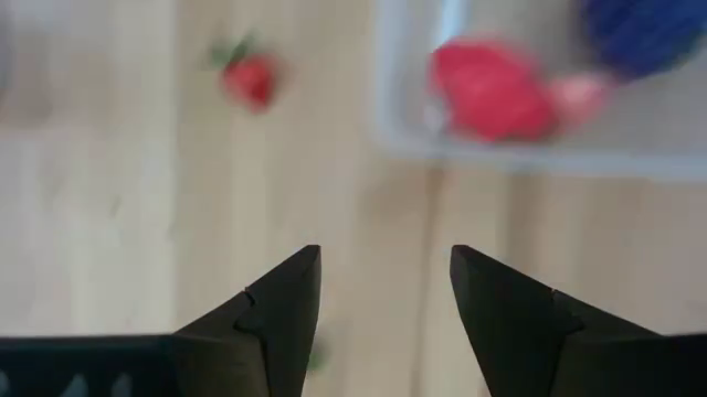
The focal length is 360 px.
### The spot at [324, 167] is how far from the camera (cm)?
24.3 centimeters, roughly.

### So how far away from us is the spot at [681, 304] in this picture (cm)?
I'd estimate 21.3 centimeters.

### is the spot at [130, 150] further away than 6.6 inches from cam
yes

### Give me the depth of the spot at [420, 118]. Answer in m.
Approximately 0.228 meters.

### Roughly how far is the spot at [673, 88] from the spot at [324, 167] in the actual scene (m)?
0.210 meters

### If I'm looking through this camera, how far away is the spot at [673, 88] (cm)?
20.0 centimeters.

